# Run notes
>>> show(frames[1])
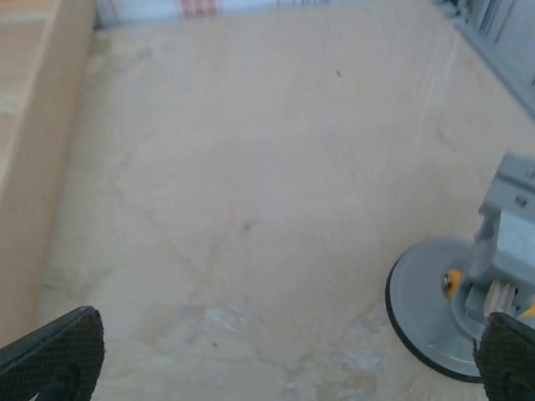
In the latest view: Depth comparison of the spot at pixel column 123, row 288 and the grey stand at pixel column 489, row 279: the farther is the spot at pixel column 123, row 288.
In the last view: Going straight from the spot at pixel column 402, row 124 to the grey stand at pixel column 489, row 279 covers 6.9 inches.
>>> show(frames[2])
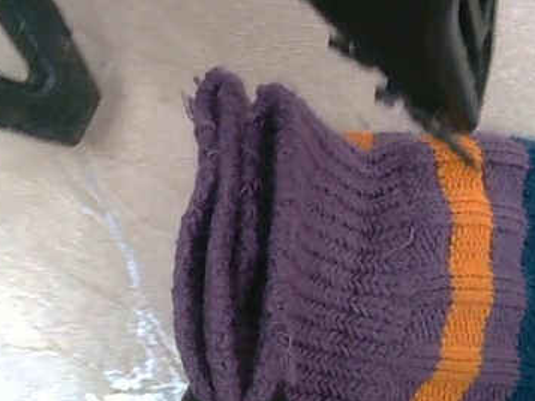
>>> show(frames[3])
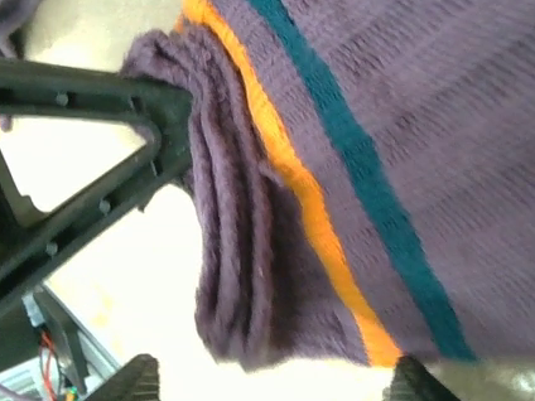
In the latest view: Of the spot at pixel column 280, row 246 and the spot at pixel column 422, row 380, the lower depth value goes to the spot at pixel column 422, row 380.
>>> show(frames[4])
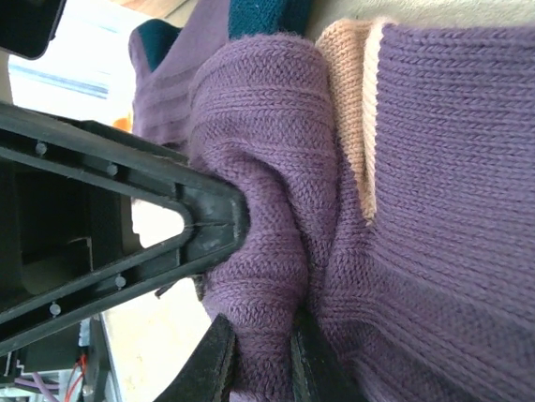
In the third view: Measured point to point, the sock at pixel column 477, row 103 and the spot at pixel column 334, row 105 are 1.0 inches apart.
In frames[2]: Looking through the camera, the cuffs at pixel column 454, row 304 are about 4.3 inches away.
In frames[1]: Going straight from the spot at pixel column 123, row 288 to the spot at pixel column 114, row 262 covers 0.8 inches.
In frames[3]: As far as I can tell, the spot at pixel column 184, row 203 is 6.5 inches from the camera.
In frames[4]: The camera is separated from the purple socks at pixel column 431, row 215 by 2.8 inches.
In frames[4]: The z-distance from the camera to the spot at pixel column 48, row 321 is 3.7 inches.
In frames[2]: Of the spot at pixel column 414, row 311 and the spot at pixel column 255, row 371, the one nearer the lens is the spot at pixel column 255, row 371.
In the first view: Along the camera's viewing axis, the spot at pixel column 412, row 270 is 8.2 inches out.
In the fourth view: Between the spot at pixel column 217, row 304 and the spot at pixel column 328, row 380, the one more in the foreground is the spot at pixel column 328, row 380.
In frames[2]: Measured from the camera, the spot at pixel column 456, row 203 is 4.5 inches away.
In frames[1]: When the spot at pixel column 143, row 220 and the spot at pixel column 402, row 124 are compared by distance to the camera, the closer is the spot at pixel column 143, row 220.
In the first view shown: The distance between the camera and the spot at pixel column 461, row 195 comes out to 9.6 inches.
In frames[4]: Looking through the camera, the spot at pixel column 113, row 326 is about 13.7 inches away.
